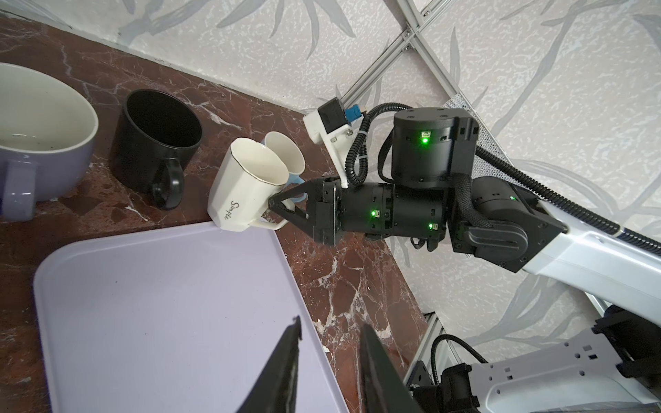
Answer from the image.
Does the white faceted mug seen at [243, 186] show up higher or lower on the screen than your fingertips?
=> higher
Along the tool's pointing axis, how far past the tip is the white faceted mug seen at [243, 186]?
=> 20.1 cm
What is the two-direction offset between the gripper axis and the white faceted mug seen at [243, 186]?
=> 10.5 cm to the left / 2.1 cm down
